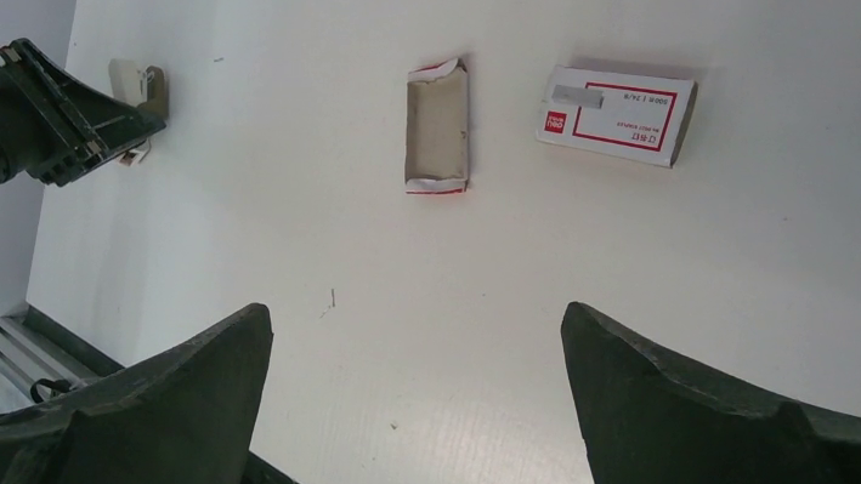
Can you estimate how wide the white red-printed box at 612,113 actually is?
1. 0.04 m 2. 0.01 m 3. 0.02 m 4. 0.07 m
1
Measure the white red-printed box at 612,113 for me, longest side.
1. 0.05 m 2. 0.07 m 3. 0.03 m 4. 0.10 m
2
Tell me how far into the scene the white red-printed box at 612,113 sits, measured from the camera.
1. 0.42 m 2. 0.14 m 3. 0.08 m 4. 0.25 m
4
